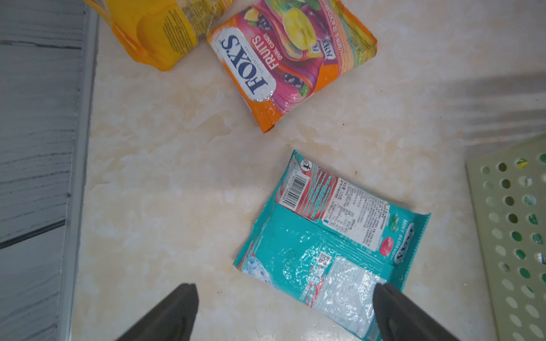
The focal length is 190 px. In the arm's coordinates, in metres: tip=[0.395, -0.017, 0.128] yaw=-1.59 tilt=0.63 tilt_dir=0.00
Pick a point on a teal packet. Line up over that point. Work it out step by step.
Teal packet: at (332, 240)
Where the gripper would land: (280, 251)
Error right in the picture ≈ 0.051 m
Error up in the picture ≈ 0.010 m
Picture right, in the arm's axes = (cos(yaw), sin(yaw)) = (cos(-1.59), sin(-1.59)) = (-0.019, -1.000)
Picture up, in the arm's axes = (-sin(yaw), cos(yaw)) = (1.000, -0.019)
Move = error right × picture right + error up × picture up = 0.051 × (-0.019, -1.000) + 0.010 × (1.000, -0.019) = (0.009, -0.051) m
Target = tip + move = (0.395, -0.017) + (0.009, -0.051) = (0.404, -0.068) m
Length of the move = √(0.009² + (-0.051)²) = 0.052 m
Lined up before moving (within 0.02 m)? 0.052 ≥ 0.02, so no
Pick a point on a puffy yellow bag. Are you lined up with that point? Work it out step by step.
Puffy yellow bag: at (158, 29)
Where the gripper would land: (280, 251)
Error right in the picture ≈ -0.124 m
Error up in the picture ≈ 0.207 m
Picture right, in the arm's axes = (cos(yaw), sin(yaw)) = (cos(-1.59), sin(-1.59)) = (-0.019, -1.000)
Picture up, in the arm's axes = (-sin(yaw), cos(yaw)) = (1.000, -0.019)
Move = error right × picture right + error up × picture up = -0.124 × (-0.019, -1.000) + 0.207 × (1.000, -0.019) = (0.209, 0.120) m
Target = tip + move = (0.395, -0.017) + (0.209, 0.120) = (0.604, 0.103) m
Length of the move = √(0.209² + 0.120²) = 0.241 m
Lined up (within 0.02 m)? 0.241 ≥ 0.02, so no
